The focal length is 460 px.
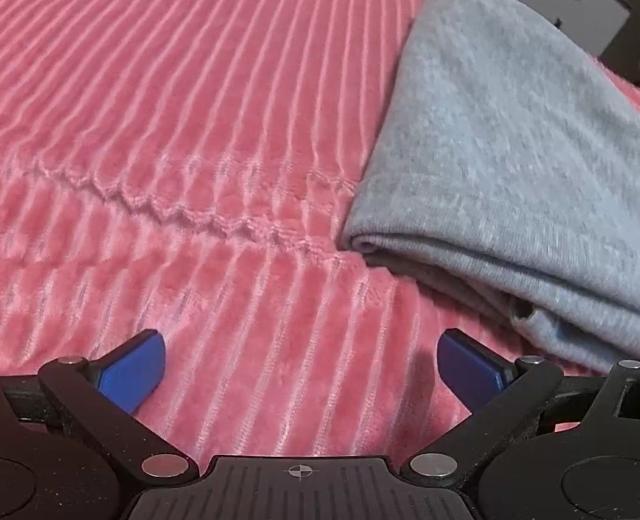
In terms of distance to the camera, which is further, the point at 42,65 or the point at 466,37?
the point at 466,37

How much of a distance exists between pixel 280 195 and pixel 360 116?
0.272 ft

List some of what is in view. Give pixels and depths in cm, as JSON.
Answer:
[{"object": "grey pants", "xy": [559, 179], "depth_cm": 22.3}, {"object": "pink ribbed bedspread", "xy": [101, 78], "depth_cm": 20.7}]

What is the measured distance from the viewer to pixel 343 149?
233 millimetres

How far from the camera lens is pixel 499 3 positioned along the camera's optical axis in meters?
0.28

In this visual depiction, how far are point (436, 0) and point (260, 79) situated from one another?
5.93 inches

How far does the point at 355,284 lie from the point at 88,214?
0.12 metres

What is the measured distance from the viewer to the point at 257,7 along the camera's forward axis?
0.928 feet

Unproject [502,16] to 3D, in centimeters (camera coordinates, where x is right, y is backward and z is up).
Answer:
(13.4, -27.5, 17.2)

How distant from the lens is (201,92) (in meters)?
0.22

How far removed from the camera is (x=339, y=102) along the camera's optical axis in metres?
0.25

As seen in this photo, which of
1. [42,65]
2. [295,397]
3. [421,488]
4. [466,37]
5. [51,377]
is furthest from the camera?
[466,37]

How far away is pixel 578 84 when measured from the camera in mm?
280

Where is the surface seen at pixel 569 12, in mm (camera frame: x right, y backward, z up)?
(836, -1170, 790)

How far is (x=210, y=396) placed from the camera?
152 mm

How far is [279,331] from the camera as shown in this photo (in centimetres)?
17.3

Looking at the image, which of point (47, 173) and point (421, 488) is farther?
point (47, 173)

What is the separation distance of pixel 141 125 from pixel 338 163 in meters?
0.10
